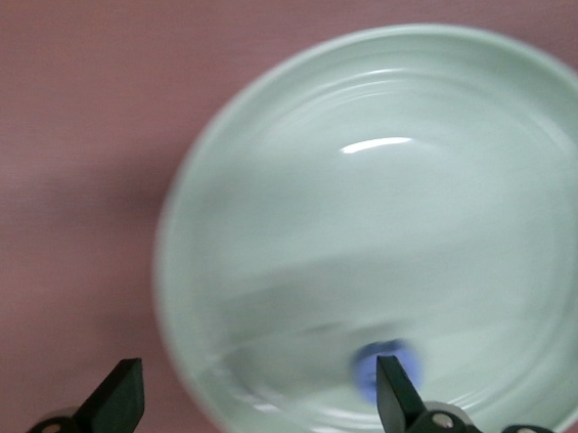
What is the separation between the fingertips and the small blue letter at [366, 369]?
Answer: 5.6 cm from the fingertips.
